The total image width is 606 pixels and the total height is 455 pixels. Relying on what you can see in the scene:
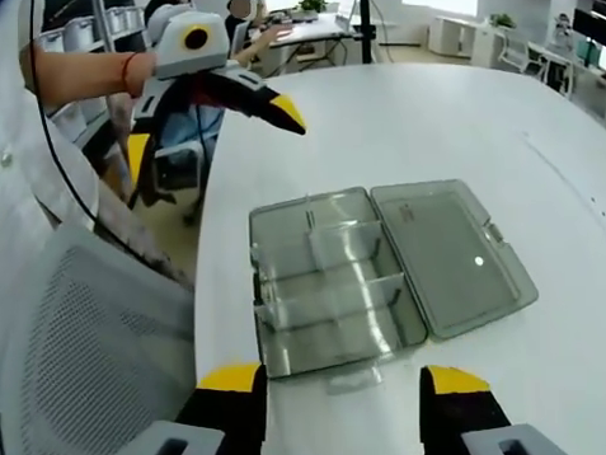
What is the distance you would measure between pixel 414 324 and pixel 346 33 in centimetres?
82.2

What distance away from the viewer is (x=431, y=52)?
137.45 inches

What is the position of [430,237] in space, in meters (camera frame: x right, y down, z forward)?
(0.115, 0.008, 0.226)

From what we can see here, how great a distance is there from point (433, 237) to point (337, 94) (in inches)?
17.19

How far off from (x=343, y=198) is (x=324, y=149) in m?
0.162

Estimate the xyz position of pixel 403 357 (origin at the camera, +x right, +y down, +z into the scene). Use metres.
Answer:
(0.077, 0.103, 0.184)

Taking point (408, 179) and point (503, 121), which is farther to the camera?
point (503, 121)

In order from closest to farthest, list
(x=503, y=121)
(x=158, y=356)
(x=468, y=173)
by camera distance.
(x=158, y=356), (x=468, y=173), (x=503, y=121)

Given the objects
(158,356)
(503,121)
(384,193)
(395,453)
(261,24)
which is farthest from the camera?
(261,24)

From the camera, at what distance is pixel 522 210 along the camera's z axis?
257 millimetres

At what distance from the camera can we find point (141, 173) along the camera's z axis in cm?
18.2

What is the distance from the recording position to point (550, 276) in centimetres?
19.3

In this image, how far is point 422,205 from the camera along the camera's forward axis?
252 mm

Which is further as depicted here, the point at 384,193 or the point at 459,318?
the point at 384,193

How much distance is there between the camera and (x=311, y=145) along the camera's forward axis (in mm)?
402

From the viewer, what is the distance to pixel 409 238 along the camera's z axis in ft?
0.744

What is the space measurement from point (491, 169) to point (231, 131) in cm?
45.4

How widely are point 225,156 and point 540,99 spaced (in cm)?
89.0

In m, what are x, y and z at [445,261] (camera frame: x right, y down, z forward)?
(0.122, 0.028, 0.208)

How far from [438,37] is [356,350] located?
484.2 centimetres

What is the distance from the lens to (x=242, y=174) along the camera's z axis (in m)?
0.381

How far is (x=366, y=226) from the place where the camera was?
0.215 m

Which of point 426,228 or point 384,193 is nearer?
point 426,228
